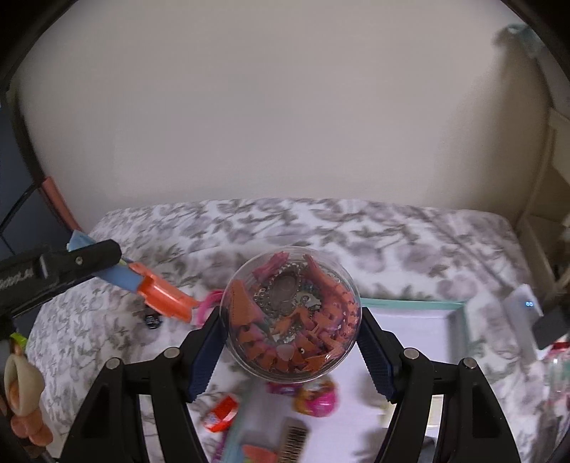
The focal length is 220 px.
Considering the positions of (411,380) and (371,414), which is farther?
(371,414)

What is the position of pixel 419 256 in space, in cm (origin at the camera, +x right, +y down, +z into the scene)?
(19.6, 0.8, 28.7)

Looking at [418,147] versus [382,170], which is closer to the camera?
[418,147]

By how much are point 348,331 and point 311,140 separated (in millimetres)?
358

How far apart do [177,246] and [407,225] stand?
43.6cm

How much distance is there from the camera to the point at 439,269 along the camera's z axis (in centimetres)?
26.5

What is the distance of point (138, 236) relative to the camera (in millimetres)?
476

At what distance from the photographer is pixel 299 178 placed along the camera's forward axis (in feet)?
1.376

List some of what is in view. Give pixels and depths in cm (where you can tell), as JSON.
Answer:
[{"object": "teal-rimmed white tray", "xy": [428, 321], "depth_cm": 22.1}, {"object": "clear round container", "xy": [290, 315]}, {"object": "pink ball", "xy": [317, 395], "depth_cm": 16.6}, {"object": "white power bank", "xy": [524, 313]}, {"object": "small comb", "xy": [294, 440]}]

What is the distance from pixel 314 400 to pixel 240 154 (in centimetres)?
43.6

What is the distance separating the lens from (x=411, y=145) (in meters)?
0.311

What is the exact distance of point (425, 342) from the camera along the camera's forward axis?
0.205 meters

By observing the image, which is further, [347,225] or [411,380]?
[347,225]

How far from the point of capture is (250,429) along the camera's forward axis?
0.176 m

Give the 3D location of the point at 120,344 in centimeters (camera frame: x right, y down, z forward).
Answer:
(-29.1, 16.1, 26.9)

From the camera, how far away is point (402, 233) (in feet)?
1.058

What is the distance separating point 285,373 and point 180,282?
314mm

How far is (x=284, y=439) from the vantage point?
0.541 feet
